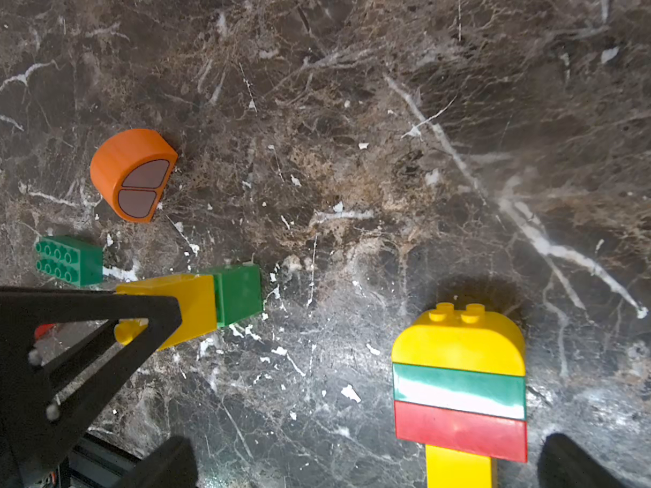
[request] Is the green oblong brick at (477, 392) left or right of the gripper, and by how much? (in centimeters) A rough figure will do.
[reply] 5 cm to the right
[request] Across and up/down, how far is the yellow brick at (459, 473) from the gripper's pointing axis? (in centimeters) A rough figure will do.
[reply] 4 cm to the right / 8 cm down
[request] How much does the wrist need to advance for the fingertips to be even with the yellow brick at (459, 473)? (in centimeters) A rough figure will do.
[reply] Approx. 5 cm
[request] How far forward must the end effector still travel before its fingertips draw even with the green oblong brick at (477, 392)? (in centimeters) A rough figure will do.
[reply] Approx. 6 cm
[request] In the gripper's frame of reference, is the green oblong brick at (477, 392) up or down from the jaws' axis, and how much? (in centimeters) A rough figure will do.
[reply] 4 cm down
